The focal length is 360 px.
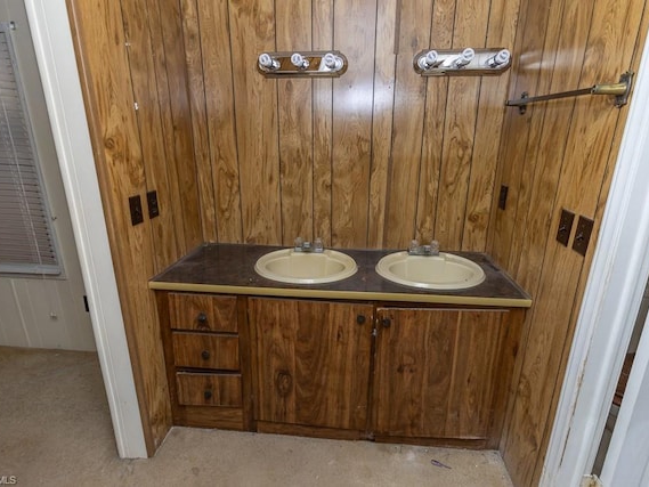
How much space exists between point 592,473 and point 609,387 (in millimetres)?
330

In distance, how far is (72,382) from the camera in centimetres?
207

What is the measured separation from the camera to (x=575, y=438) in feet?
3.62

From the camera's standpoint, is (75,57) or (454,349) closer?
(75,57)

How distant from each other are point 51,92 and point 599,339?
1.84 m

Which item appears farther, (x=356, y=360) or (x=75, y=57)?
(x=356, y=360)

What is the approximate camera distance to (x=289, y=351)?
1.57m

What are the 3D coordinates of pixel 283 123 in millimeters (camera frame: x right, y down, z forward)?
(-207, -605, 1815)

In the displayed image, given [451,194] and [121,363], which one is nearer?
[121,363]

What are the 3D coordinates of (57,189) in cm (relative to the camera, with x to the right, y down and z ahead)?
(-152, -31, 207)

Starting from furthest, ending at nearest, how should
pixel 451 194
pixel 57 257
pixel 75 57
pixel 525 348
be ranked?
pixel 57 257 → pixel 451 194 → pixel 525 348 → pixel 75 57

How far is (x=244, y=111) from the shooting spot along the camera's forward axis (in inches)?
71.7

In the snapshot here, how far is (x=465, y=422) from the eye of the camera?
1570 mm

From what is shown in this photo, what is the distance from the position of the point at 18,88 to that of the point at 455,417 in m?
2.72

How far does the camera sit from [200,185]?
1934 mm

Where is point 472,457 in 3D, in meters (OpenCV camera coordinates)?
(0.66, 0.95, 1.59)

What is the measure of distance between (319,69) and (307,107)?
188 mm

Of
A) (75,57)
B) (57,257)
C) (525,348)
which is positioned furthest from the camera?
(57,257)

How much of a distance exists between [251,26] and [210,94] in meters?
0.37

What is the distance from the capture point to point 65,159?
1235 millimetres

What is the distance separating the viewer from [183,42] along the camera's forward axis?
1742mm

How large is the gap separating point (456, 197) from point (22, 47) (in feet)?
7.69

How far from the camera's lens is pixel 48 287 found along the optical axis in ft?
7.39
